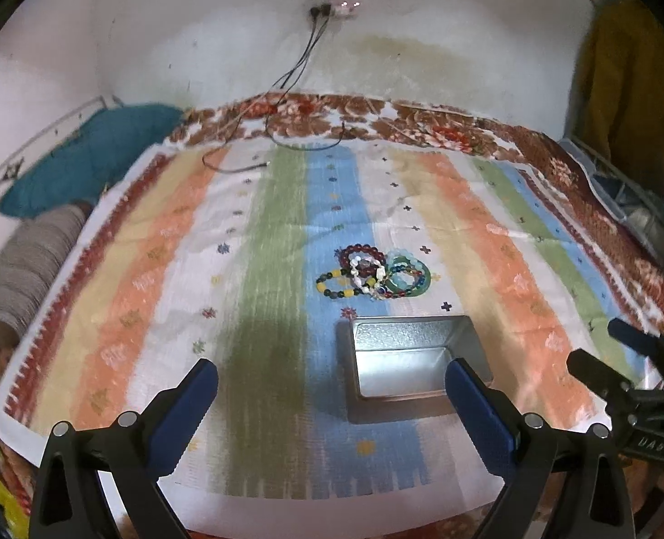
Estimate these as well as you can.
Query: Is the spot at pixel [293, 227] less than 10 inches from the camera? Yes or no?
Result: no
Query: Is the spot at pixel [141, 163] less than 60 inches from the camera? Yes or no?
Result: yes
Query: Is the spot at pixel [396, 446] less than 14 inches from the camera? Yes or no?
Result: yes
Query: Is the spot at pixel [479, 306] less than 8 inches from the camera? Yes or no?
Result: no
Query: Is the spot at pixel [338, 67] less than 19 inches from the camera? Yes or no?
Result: no
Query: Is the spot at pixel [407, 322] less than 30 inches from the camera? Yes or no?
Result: yes
